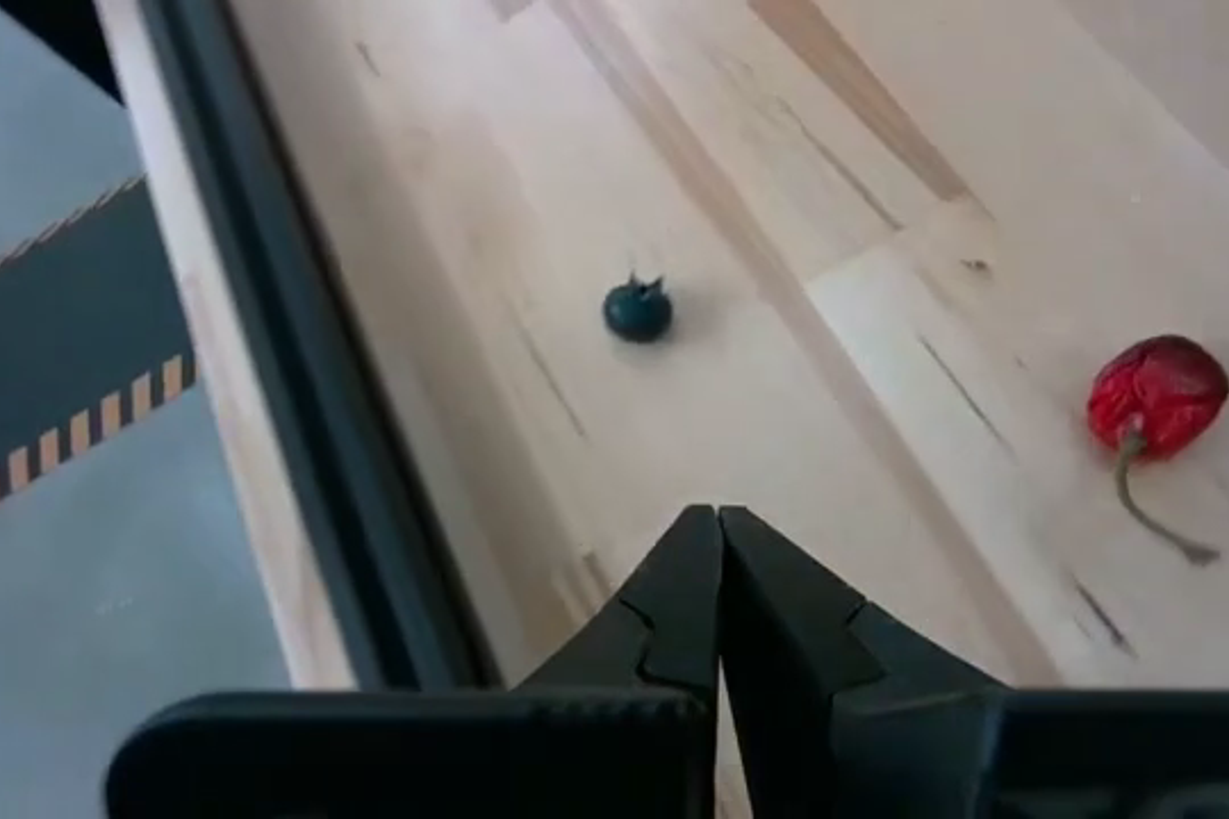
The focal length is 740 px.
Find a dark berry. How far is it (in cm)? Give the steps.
Pixel: (638, 308)
Endpoints: (604, 308), (672, 308)
Size in pixels = 672 - 604 = 68 px
Real size ~ 1.5 cm
Distance = focal length * real size / size in pixels = 740 * 1.5 / 68 = 16.3 cm
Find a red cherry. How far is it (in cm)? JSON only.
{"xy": [1159, 392], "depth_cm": 12.8}
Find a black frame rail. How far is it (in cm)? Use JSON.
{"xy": [292, 342], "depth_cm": 16.8}
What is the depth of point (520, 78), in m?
0.200
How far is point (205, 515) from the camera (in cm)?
121.4
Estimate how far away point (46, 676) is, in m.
1.193
